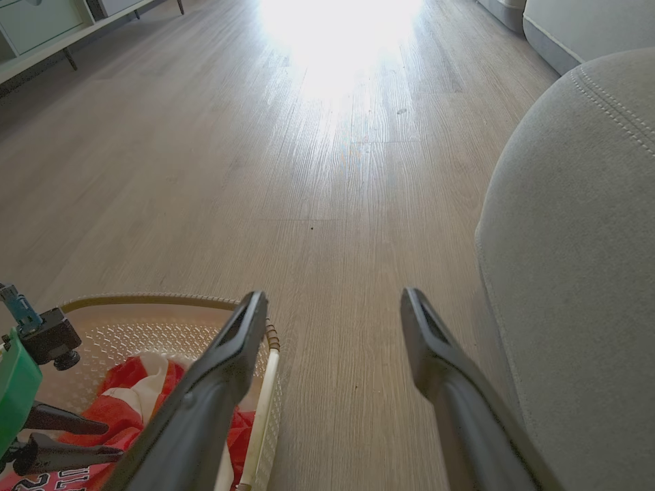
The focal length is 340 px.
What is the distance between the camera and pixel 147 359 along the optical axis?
0.416m

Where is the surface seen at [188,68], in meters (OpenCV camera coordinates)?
(-0.585, -0.747, 1.407)

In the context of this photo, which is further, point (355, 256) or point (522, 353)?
point (355, 256)

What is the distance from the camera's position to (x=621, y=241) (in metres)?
0.203

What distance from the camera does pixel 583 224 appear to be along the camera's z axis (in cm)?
23.4

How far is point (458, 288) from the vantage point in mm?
544

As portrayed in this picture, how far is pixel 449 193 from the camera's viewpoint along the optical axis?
710mm

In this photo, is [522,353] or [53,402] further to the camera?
[53,402]

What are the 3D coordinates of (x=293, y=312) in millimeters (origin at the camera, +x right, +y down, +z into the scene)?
(-54, 108, 540)

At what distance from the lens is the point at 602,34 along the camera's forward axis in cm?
78.5

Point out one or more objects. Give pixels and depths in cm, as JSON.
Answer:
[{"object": "seat", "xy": [631, 239], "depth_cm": 19.7}]

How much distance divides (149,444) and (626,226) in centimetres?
26.3

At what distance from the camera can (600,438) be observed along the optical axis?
7.94 inches

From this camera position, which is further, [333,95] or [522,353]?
[333,95]

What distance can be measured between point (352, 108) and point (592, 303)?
92.6 centimetres

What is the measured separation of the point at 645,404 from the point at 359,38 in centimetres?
166.3

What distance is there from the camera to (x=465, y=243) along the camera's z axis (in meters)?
0.608

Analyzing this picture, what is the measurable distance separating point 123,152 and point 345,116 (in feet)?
2.121
